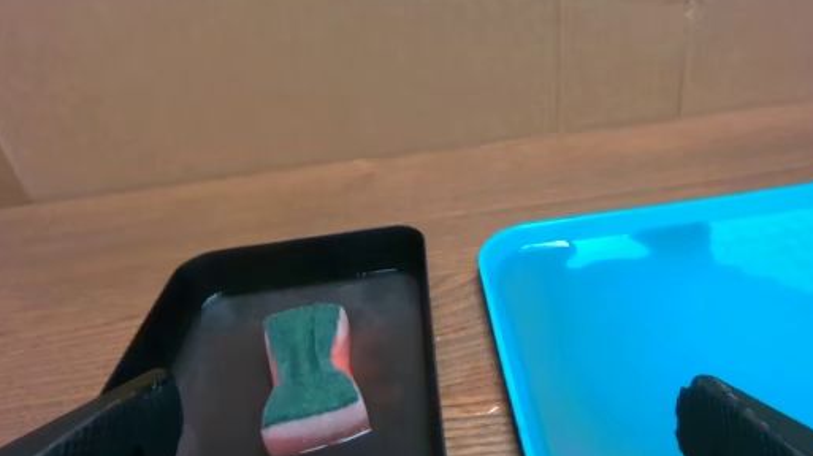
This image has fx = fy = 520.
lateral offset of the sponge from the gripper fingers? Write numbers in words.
left six centimetres

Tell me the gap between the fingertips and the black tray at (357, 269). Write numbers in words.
thirty-one centimetres

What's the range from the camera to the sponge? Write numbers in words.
twenty-seven centimetres

